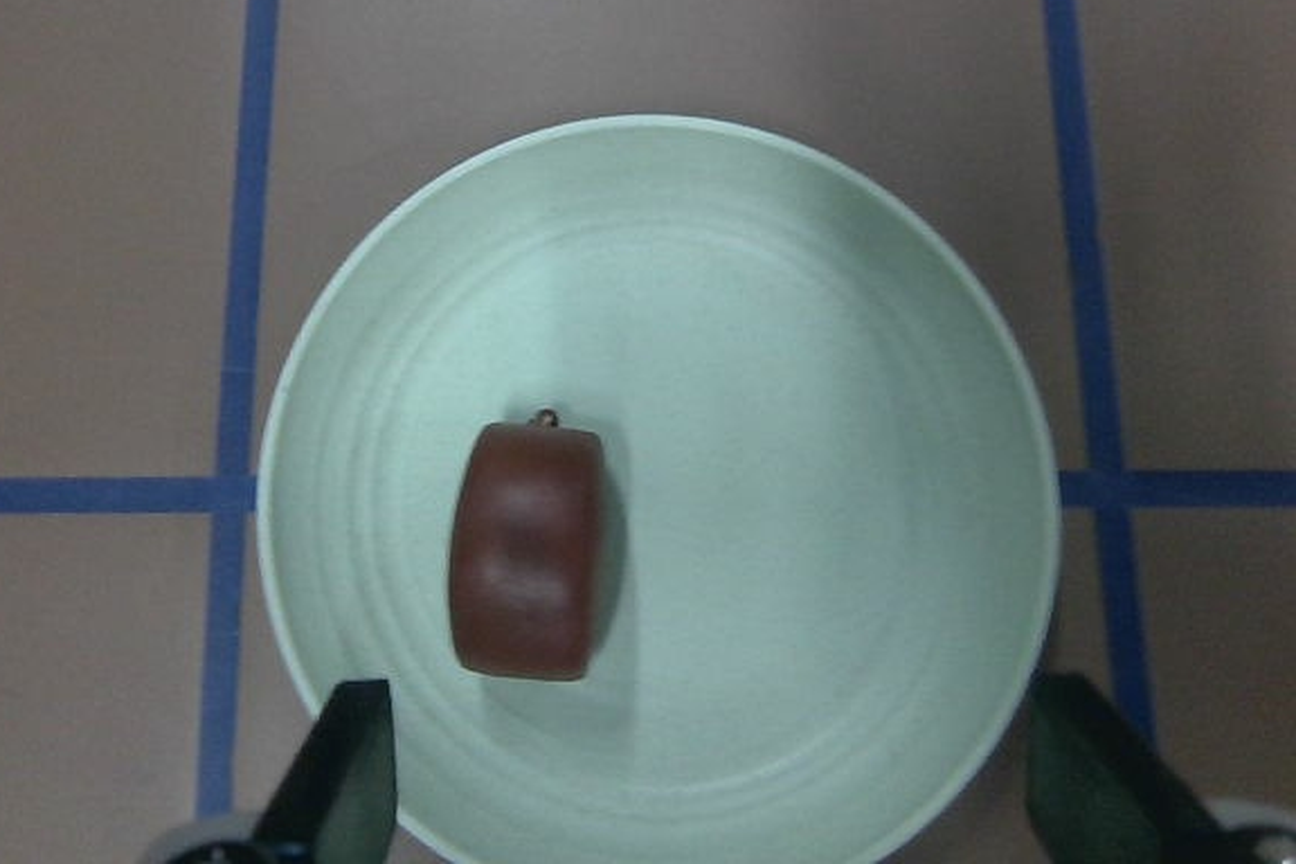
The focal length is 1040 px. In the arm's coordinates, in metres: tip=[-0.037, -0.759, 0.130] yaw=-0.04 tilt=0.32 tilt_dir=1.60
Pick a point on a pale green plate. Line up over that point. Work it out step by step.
Pale green plate: pixel (804, 390)
Where the gripper would land: (680, 635)
Gap right in the picture ≈ 0.035 m
Gap up in the picture ≈ 0.066 m
Picture right, in the arm's axes = (cos(yaw), sin(yaw)) = (cos(-0.04), sin(-0.04)) = (0.999, -0.040)
Picture up, in the arm's axes = (-sin(yaw), cos(yaw)) = (0.040, 0.999)
Move = gap right × picture right + gap up × picture up = 0.035 × (0.999, -0.040) + 0.066 × (0.040, 0.999) = (0.038, 0.065) m
New position = tip + move = (-0.037, -0.759) + (0.038, 0.065) = (0.001, -0.694) m
Distance to move = √(0.038² + 0.065²) = 0.075 m
Already lined up (within 0.02 m)? 0.075 ≥ 0.02, so no
